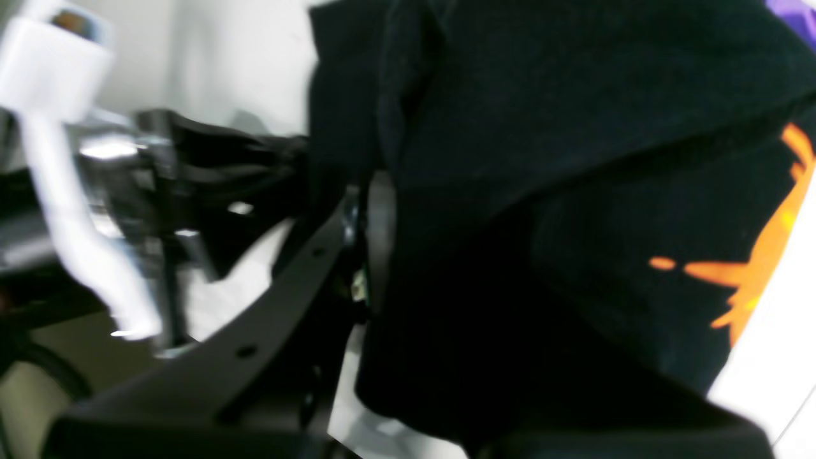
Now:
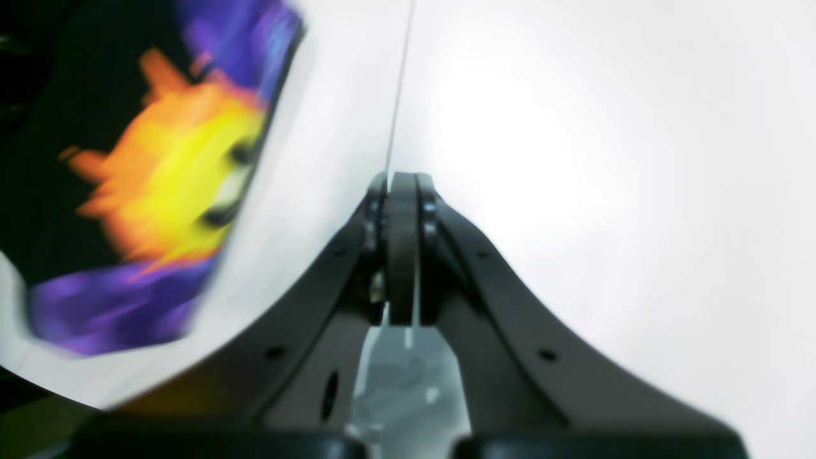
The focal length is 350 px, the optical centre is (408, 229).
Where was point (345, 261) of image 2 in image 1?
on the gripper
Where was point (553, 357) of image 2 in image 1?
on the gripper
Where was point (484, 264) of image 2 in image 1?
on the gripper
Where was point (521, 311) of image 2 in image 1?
on the gripper
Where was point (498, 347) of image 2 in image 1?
on the gripper
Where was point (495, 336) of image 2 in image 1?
on the gripper
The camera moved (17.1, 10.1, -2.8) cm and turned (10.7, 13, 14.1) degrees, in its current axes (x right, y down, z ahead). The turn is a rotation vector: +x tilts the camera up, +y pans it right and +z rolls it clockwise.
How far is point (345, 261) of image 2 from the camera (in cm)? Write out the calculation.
In image 1: it moves with the camera, so can't triangulate
Depth ≈ 8.3 cm
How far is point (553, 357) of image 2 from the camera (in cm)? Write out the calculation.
In image 1: it moves with the camera, so can't triangulate
Depth ≈ 5.8 cm
